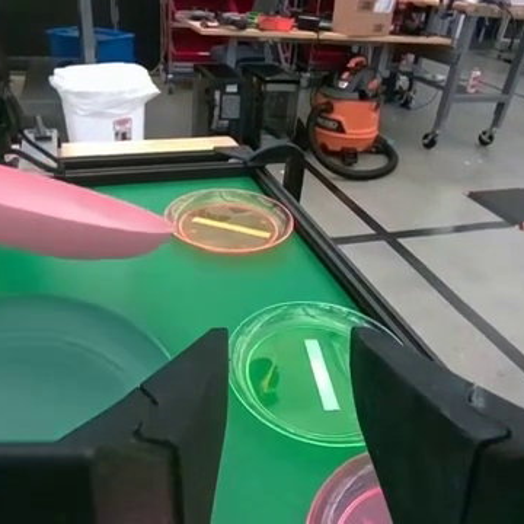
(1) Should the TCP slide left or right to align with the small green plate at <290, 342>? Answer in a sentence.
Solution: Relative to the gripper, the small green plate at <290, 342> is on the right.
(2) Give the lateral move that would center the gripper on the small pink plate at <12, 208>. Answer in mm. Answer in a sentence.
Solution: Measured left/right from the fingertips, the small pink plate at <12, 208> sits 131 millimetres to the left.
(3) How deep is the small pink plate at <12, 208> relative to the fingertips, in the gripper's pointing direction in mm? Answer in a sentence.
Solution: The fingertips would draw level with the small pink plate at <12, 208> after a forward move of 146 millimetres.
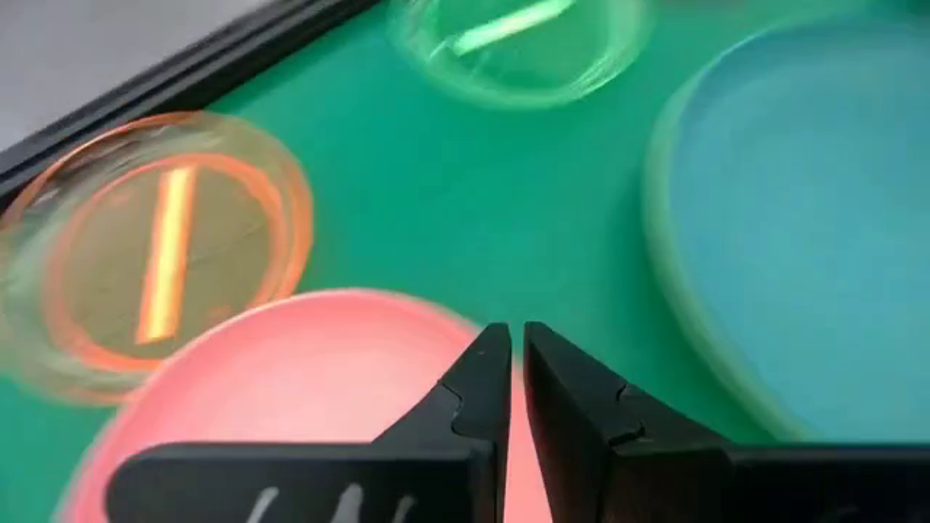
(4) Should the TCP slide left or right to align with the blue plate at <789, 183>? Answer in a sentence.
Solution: Relative to the gripper, the blue plate at <789, 183> is on the right.
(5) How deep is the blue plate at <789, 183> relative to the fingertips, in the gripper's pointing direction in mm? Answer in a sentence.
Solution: The fingertips would draw level with the blue plate at <789, 183> after a forward move of 151 millimetres.
